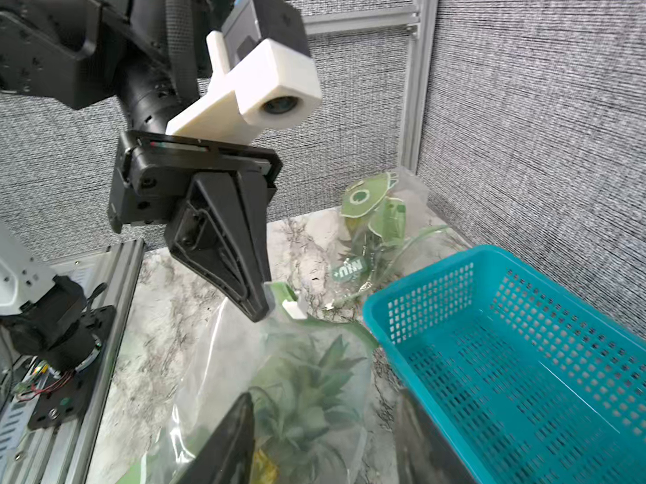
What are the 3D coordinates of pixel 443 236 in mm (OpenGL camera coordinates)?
(285, 13, -701)

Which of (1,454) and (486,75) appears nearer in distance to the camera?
(1,454)

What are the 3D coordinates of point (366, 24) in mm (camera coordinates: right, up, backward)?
(94, 442, -646)

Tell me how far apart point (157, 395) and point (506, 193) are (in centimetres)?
70.5

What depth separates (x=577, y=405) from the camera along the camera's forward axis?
0.392 metres

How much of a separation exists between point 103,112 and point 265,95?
663 millimetres

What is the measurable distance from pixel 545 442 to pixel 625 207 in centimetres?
31.5

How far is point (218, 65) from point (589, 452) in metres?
0.528

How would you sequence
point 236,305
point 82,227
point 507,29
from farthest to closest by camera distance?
point 82,227, point 507,29, point 236,305

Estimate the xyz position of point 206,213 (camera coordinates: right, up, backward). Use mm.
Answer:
(-66, 15, -169)

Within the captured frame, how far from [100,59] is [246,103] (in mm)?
151

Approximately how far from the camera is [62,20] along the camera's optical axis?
0.193 meters

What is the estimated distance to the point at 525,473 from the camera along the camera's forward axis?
345 mm

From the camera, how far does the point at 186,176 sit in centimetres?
16.6

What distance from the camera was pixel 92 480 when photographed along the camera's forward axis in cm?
37.5

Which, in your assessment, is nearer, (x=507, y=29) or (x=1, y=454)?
(x=1, y=454)

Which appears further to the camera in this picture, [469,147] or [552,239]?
[469,147]

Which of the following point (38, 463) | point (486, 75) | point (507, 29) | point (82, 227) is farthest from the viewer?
point (82, 227)

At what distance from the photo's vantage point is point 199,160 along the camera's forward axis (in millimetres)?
169

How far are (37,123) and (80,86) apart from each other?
1.837ft

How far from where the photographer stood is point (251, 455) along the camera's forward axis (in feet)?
0.304

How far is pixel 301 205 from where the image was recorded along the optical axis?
0.864m

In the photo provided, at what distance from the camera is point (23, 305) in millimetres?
386
